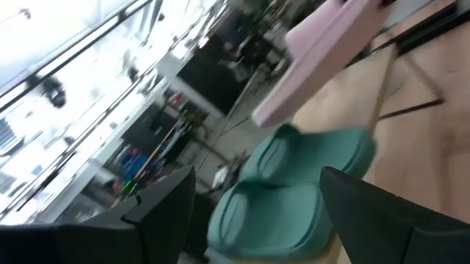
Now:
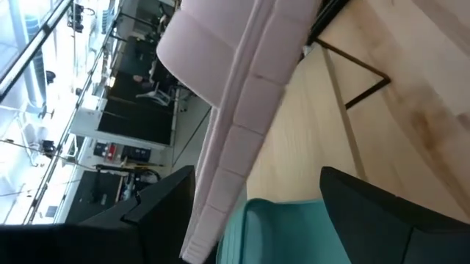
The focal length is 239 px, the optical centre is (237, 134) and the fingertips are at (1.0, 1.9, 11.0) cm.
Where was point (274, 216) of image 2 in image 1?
[299, 142]
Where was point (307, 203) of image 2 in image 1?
[330, 132]
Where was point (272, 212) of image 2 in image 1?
[299, 139]
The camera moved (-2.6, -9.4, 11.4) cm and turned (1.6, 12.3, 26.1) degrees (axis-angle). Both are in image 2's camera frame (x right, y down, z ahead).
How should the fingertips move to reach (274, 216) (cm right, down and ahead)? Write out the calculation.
In image 1: (299, 142)
Lens distortion: small
With the camera's turn undone = (299, 142) rotated by (-1.6, -12.3, -26.1) degrees = (247, 132)
Shift in y = 132 − 216 = -84 px
Pixels from centre = 132 − 134 = -2 px
Depth = (focal length × move down − pixels from centre × move ahead) ÷ shift = (239 × (-9.4) − (-2) × 11.4) ÷ (-84) = (-2246.6 − (-22.8)) ÷ (-84) = -2223.8 ÷ (-84) = 26.5 cm
Right of the camera = (x − centre x) × depth ÷ focal length = (274 − 237) × 26.5 ÷ 239 = 4.1 cm
Down from the camera = (y − centre y) × depth ÷ focal length = (216 − 134) × 26.5 ÷ 239 = 9.1 cm
Offset = (right, down, depth) − fingertips = (4.1, 9.1, 26.5) − (1.0, 1.9, 11.0) = (3.1, 7.2, 15.5) cm
Between the fingers? no
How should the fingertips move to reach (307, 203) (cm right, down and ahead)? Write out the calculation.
In image 1: (330, 132)
Lens distortion: small
With the camera's turn undone = (330, 132) rotated by (-1.6, -12.3, -26.1) degrees = (268, 111)
Shift in y = 111 − 203 = -92 px
Pixels from centre = 111 − 134 = -23 px
Depth = (focal length × move down − pixels from centre × move ahead) ÷ shift = (239 × (-9.4) − (-23) × 11.4) ÷ (-92) = (-2246.6 − (-262.2)) ÷ (-92) = -1984.4 ÷ (-92) = 21.6 cm
Right of the camera = (x − centre x) × depth ÷ focal length = (307 − 237) × 21.6 ÷ 239 = 6.3 cm
Down from the camera = (y − centre y) × depth ÷ focal length = (203 − 134) × 21.6 ÷ 239 = 6.2 cm
Offset = (right, down, depth) − fingertips = (6.3, 6.2, 21.6) − (1.0, 1.9, 11.0) = (5.3, 4.3, 10.6) cm
Between the fingers? no
